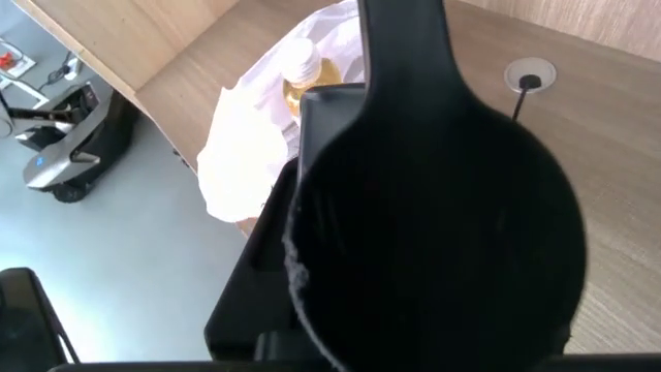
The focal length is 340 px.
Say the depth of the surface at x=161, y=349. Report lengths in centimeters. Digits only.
117.6
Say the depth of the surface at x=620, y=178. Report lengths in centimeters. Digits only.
35.9
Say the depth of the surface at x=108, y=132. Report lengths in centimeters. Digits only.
159.2
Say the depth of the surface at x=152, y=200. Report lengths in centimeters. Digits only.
153.1
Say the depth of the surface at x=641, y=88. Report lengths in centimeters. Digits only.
39.5
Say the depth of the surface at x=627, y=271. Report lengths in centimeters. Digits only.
31.7
